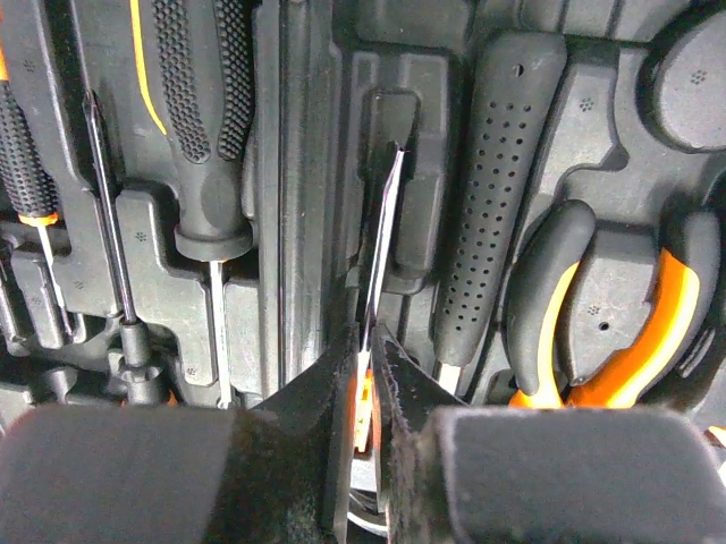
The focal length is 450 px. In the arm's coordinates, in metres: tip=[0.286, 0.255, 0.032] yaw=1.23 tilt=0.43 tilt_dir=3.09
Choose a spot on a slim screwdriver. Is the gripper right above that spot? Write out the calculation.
Slim screwdriver: at (28, 186)
Going straight down, the gripper lands at: (372, 301)
Offset right in the image: about -0.111 m
Offset up in the image: about 0.047 m
Image right, in the arm's axes = (cos(yaw), sin(yaw)) = (cos(1.23), sin(1.23)) = (0.334, 0.942)
Image up, in the arm's axes = (-sin(yaw), cos(yaw)) = (-0.942, 0.334)
Move = offset right * image right + offset up * image up = -0.111 * (0.334, 0.942) + 0.047 * (-0.942, 0.334) = (-0.081, -0.089) m
Target = tip + move = (0.286, 0.255) + (-0.081, -0.089) = (0.205, 0.166) m
Distance to move = sqrt((-0.081)^2 + (-0.089)^2) = 0.120 m
Lined up (within 0.02 m)? 0.120 >= 0.02, so no
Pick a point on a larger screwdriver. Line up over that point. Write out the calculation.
Larger screwdriver: at (202, 67)
Going straight down, the gripper lands at: (372, 301)
Offset right in the image: about -0.040 m
Offset up in the image: about 0.081 m
Image right, in the arm's axes = (cos(yaw), sin(yaw)) = (cos(1.23), sin(1.23)) = (0.334, 0.942)
Image up, in the arm's axes = (-sin(yaw), cos(yaw)) = (-0.942, 0.334)
Move = offset right * image right + offset up * image up = -0.040 * (0.334, 0.942) + 0.081 * (-0.942, 0.334) = (-0.090, -0.011) m
Target = tip + move = (0.286, 0.255) + (-0.090, -0.011) = (0.196, 0.244) m
Distance to move = sqrt((-0.090)^2 + (-0.011)^2) = 0.091 m
Lined up to begin with (within 0.02 m)? 0.091 >= 0.02, so no
